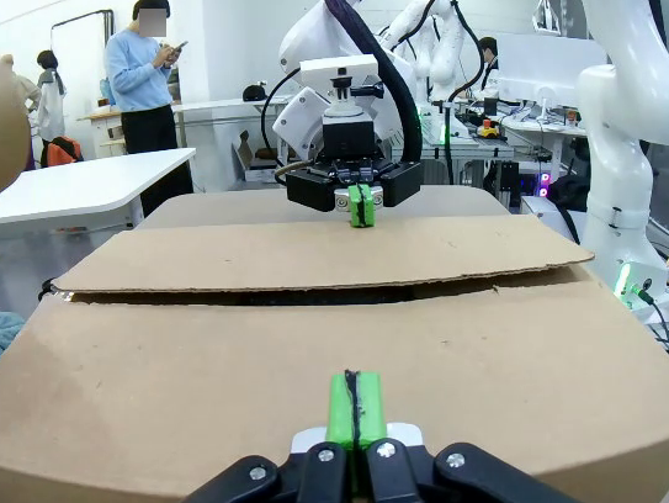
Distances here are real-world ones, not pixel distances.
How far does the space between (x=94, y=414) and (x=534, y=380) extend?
0.19 m

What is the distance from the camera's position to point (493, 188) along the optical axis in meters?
2.29

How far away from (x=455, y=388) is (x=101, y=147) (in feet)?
13.67

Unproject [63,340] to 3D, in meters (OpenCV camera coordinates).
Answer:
(-0.149, 0.048, 0.210)

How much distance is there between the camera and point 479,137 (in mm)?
2228

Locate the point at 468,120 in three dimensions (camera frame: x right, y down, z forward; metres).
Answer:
(0.832, -0.818, 2.610)

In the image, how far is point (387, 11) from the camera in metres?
4.53

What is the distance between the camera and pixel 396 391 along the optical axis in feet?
0.58

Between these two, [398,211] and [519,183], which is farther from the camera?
[519,183]

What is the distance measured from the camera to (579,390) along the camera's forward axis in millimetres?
165

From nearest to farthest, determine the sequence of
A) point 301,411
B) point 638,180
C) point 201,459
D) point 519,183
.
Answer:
1. point 201,459
2. point 301,411
3. point 638,180
4. point 519,183

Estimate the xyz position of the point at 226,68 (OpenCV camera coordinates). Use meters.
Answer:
(-1.040, -1.785, 4.008)

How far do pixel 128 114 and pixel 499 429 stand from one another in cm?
263.8

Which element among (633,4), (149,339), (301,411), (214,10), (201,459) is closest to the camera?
(201,459)

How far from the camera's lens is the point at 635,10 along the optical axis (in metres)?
0.43

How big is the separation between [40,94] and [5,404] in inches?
192.58

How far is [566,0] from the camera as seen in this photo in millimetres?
4141

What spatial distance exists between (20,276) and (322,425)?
315.0 centimetres

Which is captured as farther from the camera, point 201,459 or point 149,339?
point 149,339

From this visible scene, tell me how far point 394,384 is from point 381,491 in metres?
0.09

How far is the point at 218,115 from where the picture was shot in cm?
347.1

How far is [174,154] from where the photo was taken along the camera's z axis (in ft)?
4.25

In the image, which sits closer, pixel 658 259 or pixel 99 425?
pixel 99 425
